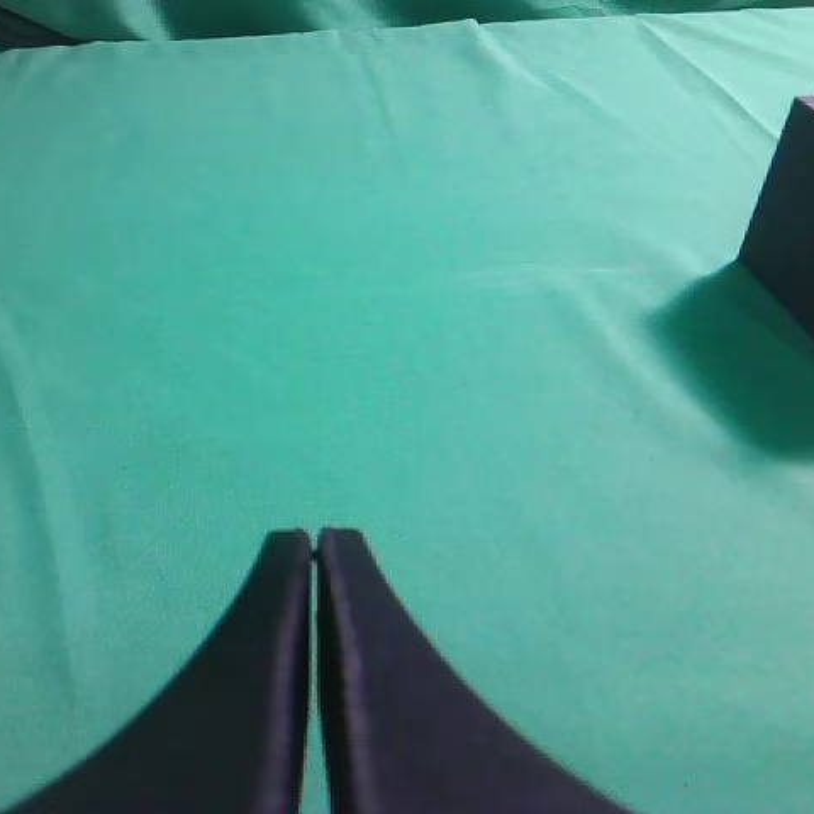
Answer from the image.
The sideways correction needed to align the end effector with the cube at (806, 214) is 19.9 cm to the right.
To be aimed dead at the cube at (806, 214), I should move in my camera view up.
